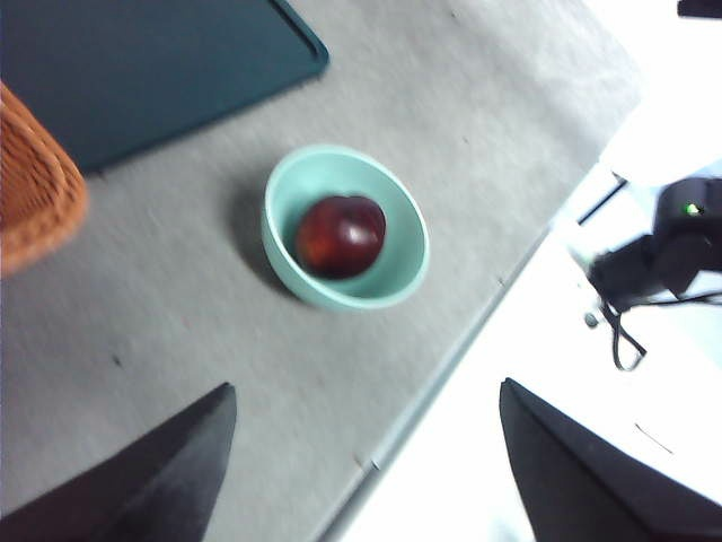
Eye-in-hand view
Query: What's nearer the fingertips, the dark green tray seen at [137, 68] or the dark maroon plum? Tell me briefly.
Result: closer: the dark maroon plum
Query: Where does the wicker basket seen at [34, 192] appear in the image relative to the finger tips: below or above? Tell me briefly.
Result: The wicker basket seen at [34, 192] appears above the finger tips in the image.
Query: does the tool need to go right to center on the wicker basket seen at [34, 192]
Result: No
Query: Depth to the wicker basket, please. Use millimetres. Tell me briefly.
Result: About 255 mm from the camera.
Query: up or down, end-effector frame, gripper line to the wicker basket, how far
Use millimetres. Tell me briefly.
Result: 19 mm up.
